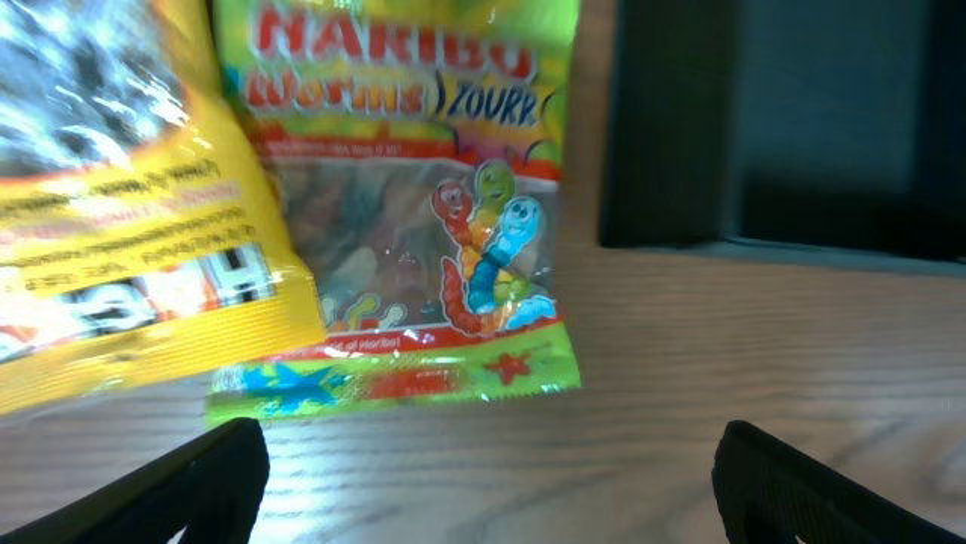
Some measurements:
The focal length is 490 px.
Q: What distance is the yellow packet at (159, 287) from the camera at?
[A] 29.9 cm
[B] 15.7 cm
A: [B]
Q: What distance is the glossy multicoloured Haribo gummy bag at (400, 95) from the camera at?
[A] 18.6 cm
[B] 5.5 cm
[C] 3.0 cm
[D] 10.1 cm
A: [A]
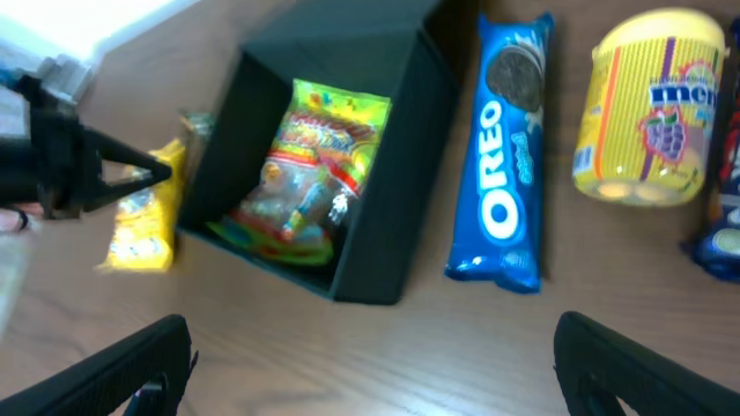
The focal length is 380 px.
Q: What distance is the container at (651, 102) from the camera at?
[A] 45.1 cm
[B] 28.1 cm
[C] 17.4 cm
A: [C]
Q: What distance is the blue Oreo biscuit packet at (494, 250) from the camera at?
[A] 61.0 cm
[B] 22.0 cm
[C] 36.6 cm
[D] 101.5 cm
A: [B]
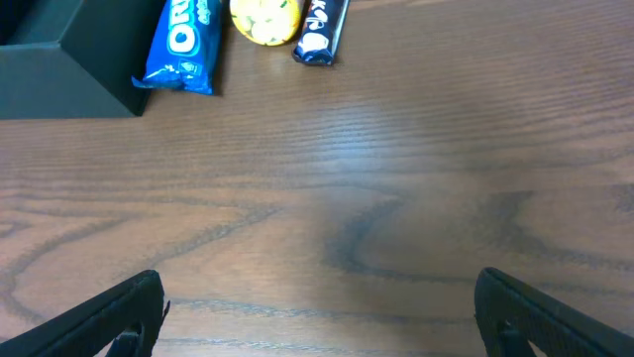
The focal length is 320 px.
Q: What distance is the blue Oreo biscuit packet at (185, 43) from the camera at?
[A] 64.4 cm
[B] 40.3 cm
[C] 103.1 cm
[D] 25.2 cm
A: [D]
